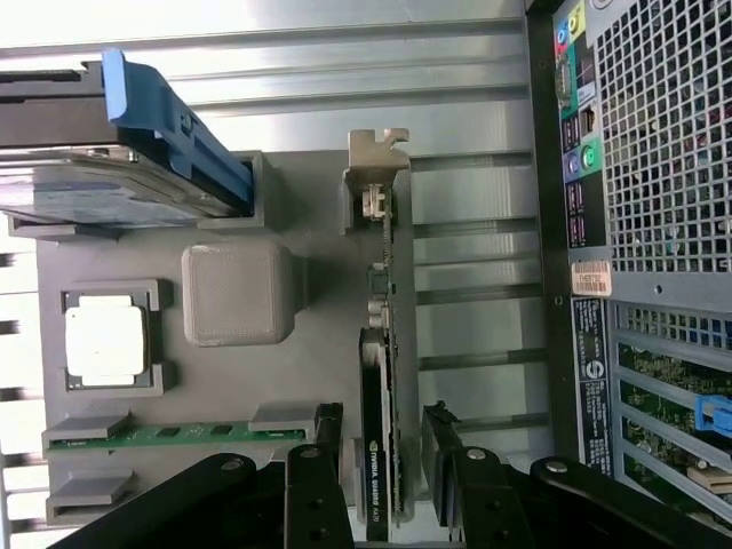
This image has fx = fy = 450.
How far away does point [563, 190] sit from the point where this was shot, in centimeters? 24.8
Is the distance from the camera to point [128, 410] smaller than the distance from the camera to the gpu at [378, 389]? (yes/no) no
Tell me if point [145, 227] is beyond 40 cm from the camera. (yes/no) no
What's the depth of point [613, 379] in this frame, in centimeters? 24.7
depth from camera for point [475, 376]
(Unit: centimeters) 26.5
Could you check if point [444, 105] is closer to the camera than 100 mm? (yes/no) no
